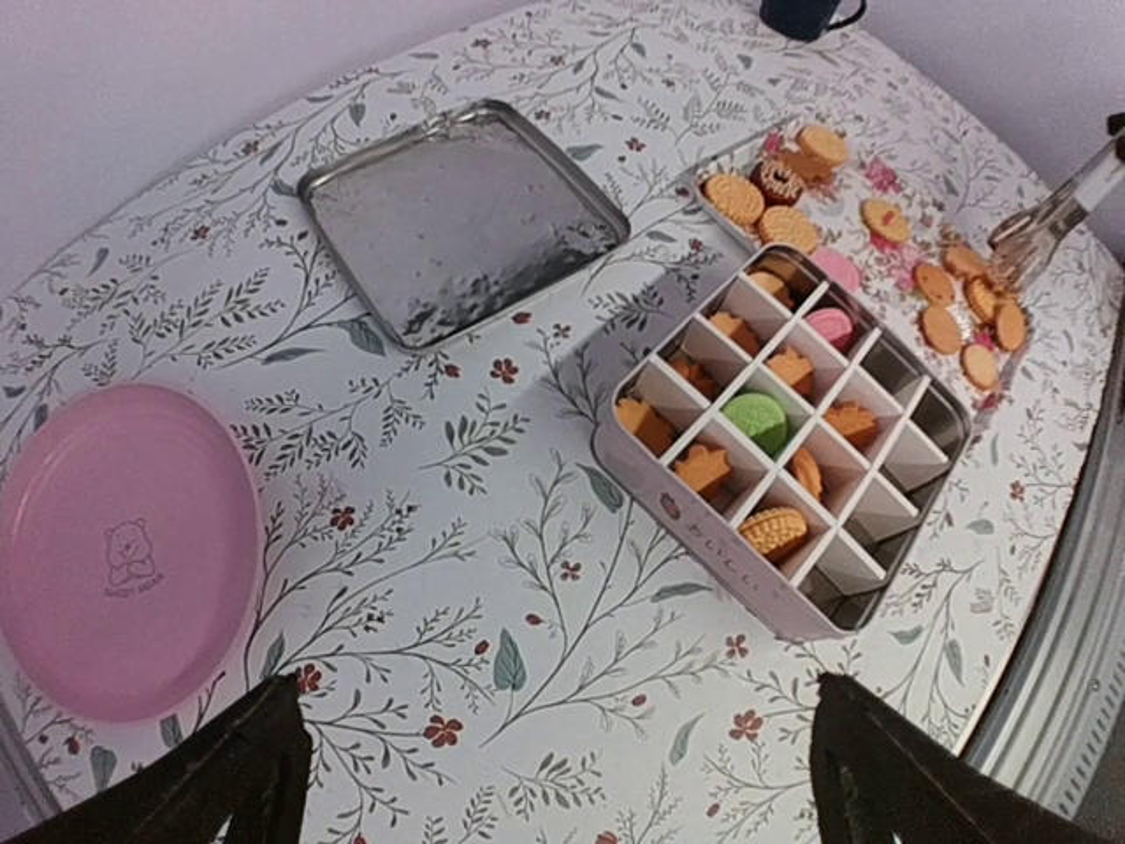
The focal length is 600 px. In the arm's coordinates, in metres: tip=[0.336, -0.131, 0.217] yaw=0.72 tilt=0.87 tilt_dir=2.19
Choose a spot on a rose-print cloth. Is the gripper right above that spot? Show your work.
Rose-print cloth: pixel (521, 667)
Going straight down, the gripper lands at: (510, 681)
Offset right in the picture ≈ 0.005 m
Offset up in the picture ≈ 0.007 m
Picture right, in the arm's axes = (cos(yaw), sin(yaw)) = (cos(0.72), sin(0.72)) = (0.752, 0.659)
Picture up, in the arm's axes = (-sin(yaw), cos(yaw)) = (-0.659, 0.752)
Move = offset right × picture right + offset up × picture up = 0.005 × (0.752, 0.659) + 0.007 × (-0.659, 0.752) = (-0.001, 0.009) m
Target = tip + move = (0.336, -0.131) + (-0.001, 0.009) = (0.335, -0.122) m
Distance to move = √((-0.001)² + 0.009²) = 0.009 m
Lined up (within 0.02 m)? 0.009 < 0.02, so yes
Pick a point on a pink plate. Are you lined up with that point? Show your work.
Pink plate: pixel (130, 526)
Going straight down, the gripper lands at: (510, 681)
Offset right in the picture ≈ -0.227 m
Offset up in the picture ≈ 0.065 m
Picture right, in the arm's axes = (cos(yaw), sin(yaw)) = (cos(0.72), sin(0.72)) = (0.752, 0.659)
Picture up, in the arm's axes = (-sin(yaw), cos(yaw)) = (-0.659, 0.752)
Move = offset right × picture right + offset up × picture up = -0.227 × (0.752, 0.659) + 0.065 × (-0.659, 0.752) = (-0.214, -0.101) m
Target = tip + move = (0.336, -0.131) + (-0.214, -0.101) = (0.122, -0.232) m
Distance to move = √((-0.214)² + (-0.101)²) = 0.237 m
Lined up (within 0.02 m)? 0.237 ≥ 0.02, so no
